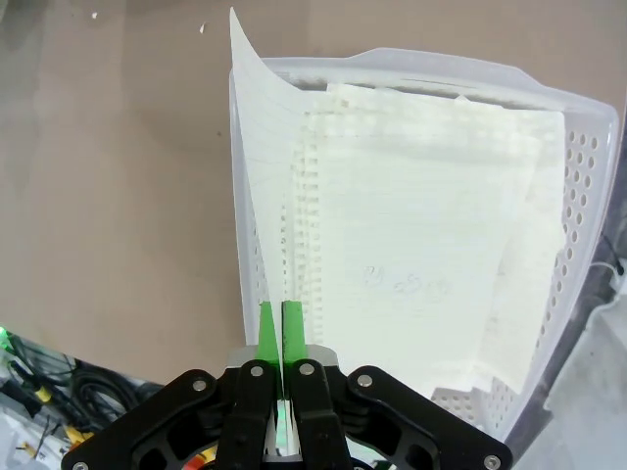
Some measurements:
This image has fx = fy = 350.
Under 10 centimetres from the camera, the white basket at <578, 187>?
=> no
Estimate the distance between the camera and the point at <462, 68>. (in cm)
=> roughly 15.2 centimetres
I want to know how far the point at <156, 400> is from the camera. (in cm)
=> roughly 8.8 centimetres
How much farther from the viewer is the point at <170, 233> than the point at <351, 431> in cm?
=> roughly 17.8 centimetres
